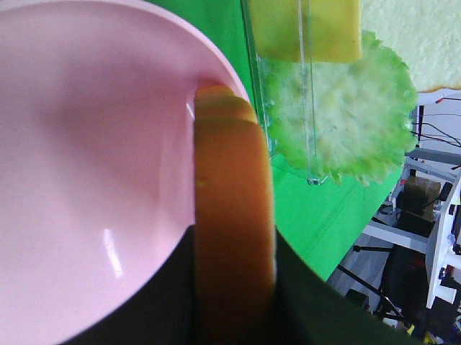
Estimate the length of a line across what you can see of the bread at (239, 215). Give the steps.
Actual span ≈ 1.8 cm
Opposite edges: (196, 217), (273, 215)
Apparent span = √((273 - 196)² + (217 - 215)²) = 77 px
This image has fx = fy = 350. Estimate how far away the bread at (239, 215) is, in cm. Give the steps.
Depth = focal length × actual span / apparent span = 350 × 1.8 / 77 = 8.2 cm
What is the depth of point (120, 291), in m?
0.19
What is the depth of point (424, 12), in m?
0.27
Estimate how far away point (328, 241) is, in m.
0.44
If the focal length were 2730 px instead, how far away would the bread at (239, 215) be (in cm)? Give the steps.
Depth = focal length × actual span / apparent span = 2730 × 1.8 / 77 = 63.8 cm
